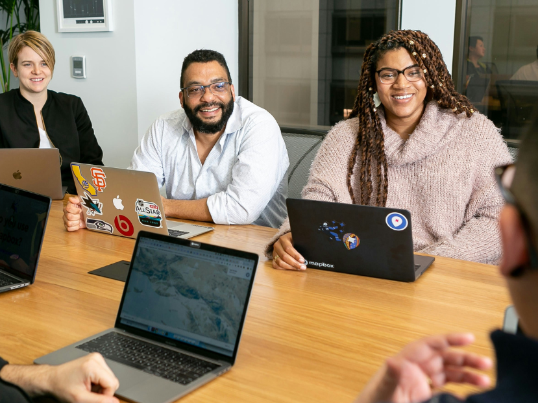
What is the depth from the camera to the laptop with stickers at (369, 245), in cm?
169.8
